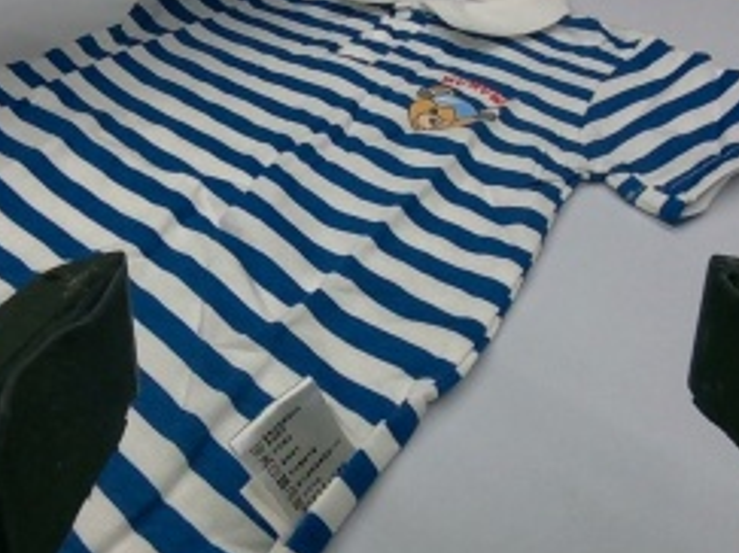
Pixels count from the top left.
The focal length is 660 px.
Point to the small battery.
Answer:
I can't tell, because I don't see any small battery.
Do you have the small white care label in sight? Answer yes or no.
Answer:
yes
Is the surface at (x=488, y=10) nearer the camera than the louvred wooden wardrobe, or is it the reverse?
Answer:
There isn't a louvred wooden wardrobe in this view.
